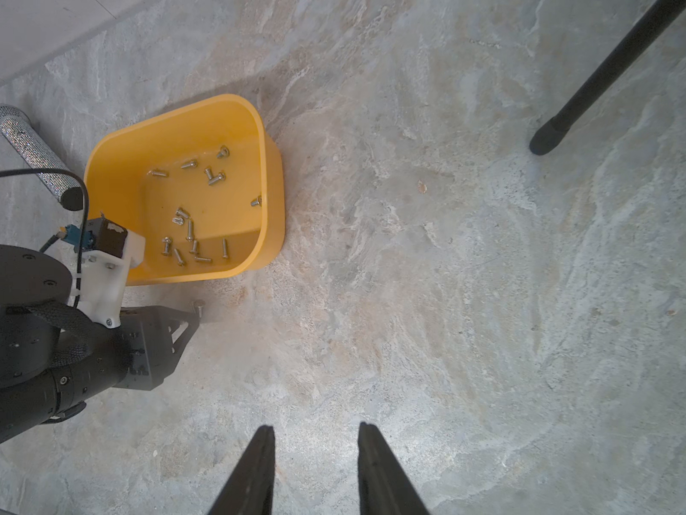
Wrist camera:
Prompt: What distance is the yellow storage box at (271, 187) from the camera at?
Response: 11 inches

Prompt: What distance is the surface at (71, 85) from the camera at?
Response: 17 inches

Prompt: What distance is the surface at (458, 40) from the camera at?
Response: 11 inches

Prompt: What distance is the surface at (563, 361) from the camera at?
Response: 10 inches

